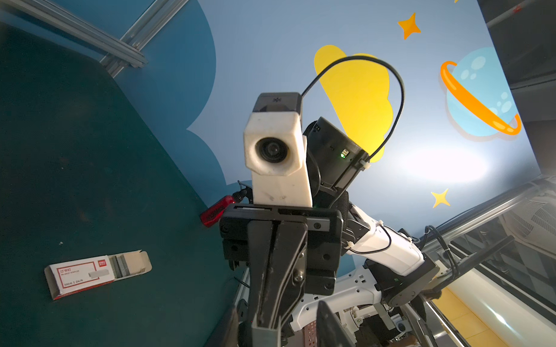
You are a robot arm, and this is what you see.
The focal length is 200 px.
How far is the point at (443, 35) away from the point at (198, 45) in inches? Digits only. 27.8
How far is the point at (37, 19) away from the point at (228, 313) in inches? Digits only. 25.6
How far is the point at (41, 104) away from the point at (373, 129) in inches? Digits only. 30.5
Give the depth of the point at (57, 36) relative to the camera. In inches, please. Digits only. 19.0
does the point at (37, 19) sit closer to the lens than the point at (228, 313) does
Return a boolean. False
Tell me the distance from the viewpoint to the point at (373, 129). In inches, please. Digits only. 25.7
